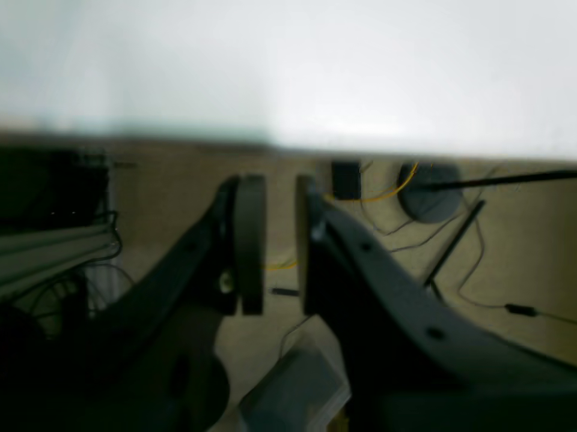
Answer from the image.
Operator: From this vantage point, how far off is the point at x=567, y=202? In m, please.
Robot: 1.097 meters
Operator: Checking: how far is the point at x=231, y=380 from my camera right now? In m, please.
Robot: 0.835 meters
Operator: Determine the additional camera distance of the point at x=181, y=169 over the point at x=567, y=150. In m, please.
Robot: 0.644 meters
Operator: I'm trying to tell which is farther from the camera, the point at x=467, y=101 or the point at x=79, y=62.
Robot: the point at x=467, y=101
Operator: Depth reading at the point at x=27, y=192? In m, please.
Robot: 0.651 meters
